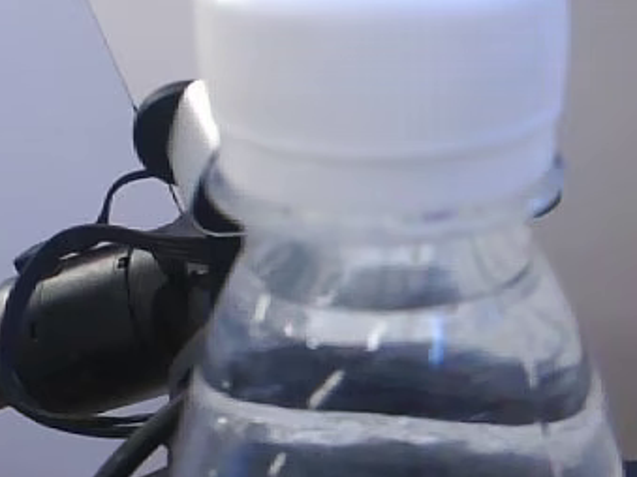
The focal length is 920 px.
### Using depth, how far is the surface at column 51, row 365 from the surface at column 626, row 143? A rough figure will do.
~101cm

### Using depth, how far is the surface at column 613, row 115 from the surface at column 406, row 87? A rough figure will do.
~113cm

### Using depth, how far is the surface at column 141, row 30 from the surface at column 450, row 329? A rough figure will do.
~98cm

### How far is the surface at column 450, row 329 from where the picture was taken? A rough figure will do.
~8cm

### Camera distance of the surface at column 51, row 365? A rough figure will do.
~28cm

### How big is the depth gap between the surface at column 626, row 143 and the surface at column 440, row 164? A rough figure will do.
~108cm

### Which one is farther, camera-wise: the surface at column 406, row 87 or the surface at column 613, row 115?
the surface at column 613, row 115

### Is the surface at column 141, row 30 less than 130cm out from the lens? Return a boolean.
true

